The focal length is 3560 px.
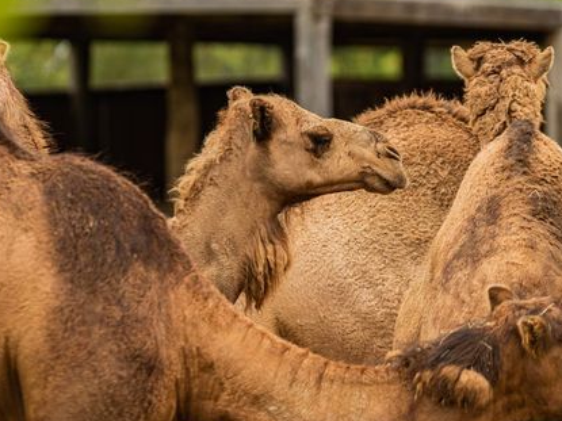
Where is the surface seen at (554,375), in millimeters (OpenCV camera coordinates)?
(865, 523, 11270)

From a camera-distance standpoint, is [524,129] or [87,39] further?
[87,39]

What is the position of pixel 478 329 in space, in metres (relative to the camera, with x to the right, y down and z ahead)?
(0.62, 0.37, 11.16)

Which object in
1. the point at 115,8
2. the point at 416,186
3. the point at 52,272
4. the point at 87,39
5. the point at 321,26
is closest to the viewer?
the point at 115,8

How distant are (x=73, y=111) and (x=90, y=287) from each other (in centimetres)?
3156

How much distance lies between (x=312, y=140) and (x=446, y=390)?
4.18 meters

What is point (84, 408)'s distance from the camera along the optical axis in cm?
1078

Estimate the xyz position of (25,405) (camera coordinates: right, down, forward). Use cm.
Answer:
(-80, 61, 1106)

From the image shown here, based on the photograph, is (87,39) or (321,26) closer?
(321,26)

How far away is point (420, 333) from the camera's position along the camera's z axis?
13456 millimetres

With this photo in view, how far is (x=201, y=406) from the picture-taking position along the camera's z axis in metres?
11.4

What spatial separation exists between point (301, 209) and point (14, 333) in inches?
238

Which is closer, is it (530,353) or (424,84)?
(530,353)

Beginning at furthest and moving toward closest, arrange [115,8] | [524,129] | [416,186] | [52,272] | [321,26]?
[321,26] > [416,186] > [524,129] > [52,272] > [115,8]

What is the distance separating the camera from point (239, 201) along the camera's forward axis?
15.1 meters

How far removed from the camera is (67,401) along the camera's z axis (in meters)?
10.8

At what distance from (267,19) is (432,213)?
18.8m

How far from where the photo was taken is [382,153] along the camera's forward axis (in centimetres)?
1518

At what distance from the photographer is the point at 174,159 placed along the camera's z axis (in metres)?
35.4

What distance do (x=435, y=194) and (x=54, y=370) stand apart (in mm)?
6123

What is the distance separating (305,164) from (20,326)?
435 cm

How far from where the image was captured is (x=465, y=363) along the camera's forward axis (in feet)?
36.1

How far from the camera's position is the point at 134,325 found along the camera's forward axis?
36.0 ft
